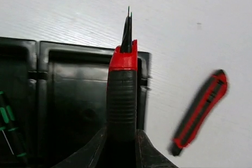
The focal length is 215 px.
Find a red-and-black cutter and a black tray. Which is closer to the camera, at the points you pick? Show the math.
Red-and-black cutter: pixel (122, 97), depth ≈ 11.7 cm
Black tray: pixel (69, 65), depth ≈ 29.2 cm
Comparison: 11.7 < 29.2
Answer: red-and-black cutter
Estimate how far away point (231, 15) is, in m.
0.355
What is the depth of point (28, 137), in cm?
22.3
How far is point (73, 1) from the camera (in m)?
0.285
